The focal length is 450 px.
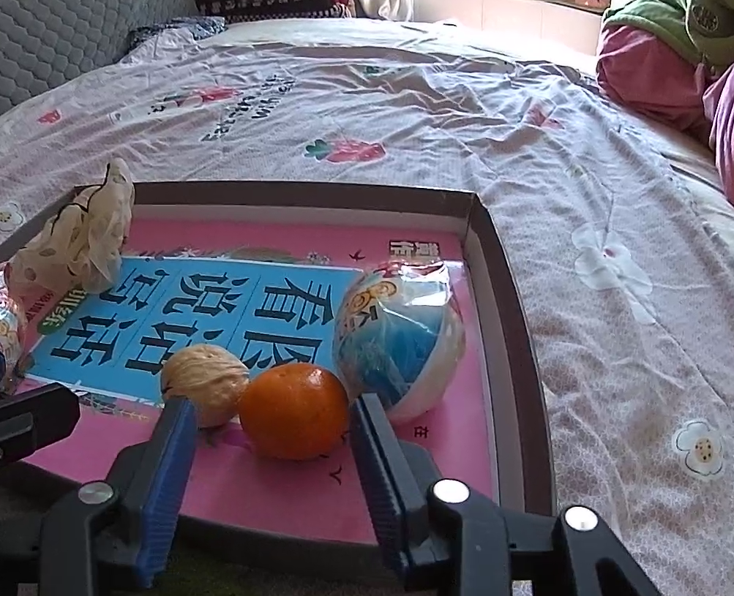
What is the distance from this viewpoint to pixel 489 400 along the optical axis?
0.596 ft

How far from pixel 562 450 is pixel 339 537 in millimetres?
98

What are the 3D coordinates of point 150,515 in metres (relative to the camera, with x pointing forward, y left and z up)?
(0.069, 0.038, -0.041)

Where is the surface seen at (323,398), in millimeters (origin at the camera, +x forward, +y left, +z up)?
(146, 14, -33)

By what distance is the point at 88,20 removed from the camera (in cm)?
87.0

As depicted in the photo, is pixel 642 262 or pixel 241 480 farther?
pixel 642 262

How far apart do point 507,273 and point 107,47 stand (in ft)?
4.235

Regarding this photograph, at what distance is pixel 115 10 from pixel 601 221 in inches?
53.85

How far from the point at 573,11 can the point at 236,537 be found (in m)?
3.132

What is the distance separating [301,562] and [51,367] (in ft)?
0.526

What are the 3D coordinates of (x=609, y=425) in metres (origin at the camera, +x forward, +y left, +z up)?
(0.181, -0.115, -0.058)

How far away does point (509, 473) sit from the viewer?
0.148 metres

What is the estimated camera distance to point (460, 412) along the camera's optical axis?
17.7 cm

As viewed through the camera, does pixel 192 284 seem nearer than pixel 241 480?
No

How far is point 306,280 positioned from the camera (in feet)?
0.817

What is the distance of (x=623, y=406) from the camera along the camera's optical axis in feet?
0.620

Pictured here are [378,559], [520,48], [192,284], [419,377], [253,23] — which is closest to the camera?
[378,559]

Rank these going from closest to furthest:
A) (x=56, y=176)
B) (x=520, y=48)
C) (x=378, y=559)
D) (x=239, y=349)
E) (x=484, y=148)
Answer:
(x=378, y=559), (x=239, y=349), (x=56, y=176), (x=484, y=148), (x=520, y=48)

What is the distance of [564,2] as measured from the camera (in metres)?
2.156

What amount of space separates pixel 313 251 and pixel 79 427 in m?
0.168

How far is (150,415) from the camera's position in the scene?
16.7 cm

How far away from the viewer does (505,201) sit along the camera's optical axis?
347mm

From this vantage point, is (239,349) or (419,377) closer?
(419,377)
